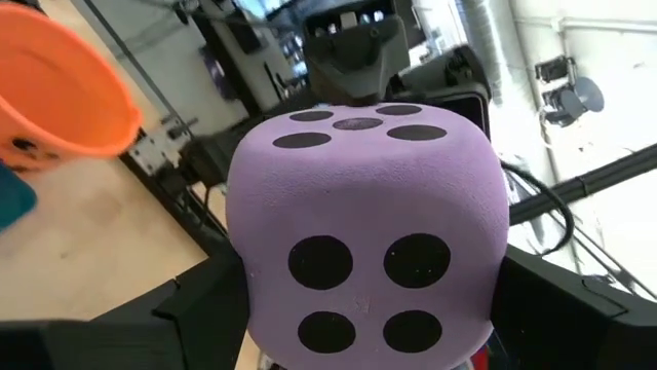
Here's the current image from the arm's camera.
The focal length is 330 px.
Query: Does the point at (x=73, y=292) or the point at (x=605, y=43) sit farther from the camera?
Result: point at (x=605, y=43)
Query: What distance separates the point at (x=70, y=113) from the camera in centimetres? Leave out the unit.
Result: 40.6
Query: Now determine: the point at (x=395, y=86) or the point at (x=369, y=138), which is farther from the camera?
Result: point at (x=395, y=86)
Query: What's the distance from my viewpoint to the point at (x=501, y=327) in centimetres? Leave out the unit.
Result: 8.8
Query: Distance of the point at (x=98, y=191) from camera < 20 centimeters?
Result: Nope.
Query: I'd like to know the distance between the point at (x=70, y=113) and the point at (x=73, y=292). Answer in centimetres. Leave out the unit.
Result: 21.7
